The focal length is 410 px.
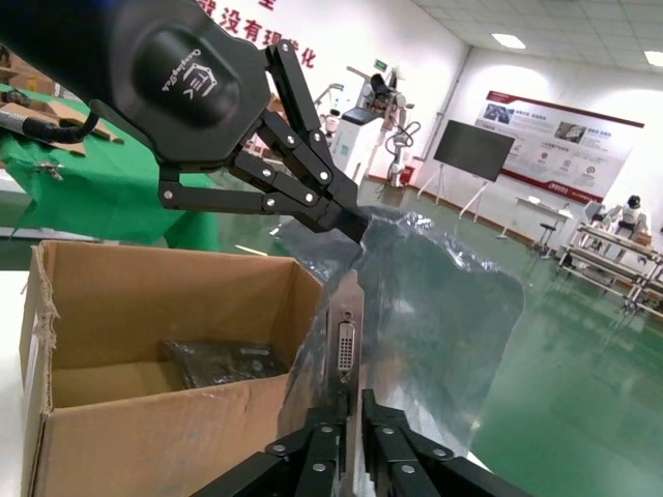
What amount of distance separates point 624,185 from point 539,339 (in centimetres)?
377.0

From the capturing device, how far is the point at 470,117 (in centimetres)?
717.4

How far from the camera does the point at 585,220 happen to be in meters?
5.68

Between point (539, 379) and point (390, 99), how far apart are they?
10.408 feet

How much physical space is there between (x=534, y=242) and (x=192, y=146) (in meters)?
6.87

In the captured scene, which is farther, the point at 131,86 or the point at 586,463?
the point at 586,463

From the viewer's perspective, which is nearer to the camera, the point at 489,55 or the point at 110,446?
the point at 110,446

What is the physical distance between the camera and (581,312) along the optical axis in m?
4.28

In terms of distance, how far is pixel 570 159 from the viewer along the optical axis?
6069 mm

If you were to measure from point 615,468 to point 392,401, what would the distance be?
8.106 feet

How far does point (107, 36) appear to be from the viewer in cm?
16.7

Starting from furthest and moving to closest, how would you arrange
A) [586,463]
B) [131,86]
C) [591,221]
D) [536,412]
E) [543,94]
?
[543,94] → [591,221] → [536,412] → [586,463] → [131,86]

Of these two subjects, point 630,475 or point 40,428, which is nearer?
point 40,428

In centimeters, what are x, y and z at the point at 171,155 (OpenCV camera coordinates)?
(-7.9, -4.6, 19.6)

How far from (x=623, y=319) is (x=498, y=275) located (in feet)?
17.98

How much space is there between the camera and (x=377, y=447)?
0.382 ft

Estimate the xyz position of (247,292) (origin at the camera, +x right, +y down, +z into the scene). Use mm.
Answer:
(-121, 58, 569)

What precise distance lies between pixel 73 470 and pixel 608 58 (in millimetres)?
7476

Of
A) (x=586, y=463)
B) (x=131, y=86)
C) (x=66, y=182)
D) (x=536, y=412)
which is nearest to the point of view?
(x=131, y=86)

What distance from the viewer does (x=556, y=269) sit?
5655 millimetres

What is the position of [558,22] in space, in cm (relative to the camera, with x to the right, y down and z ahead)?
(303.9, -309.2, 541.5)

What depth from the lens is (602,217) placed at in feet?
18.21

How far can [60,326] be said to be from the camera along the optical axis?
1.490 feet
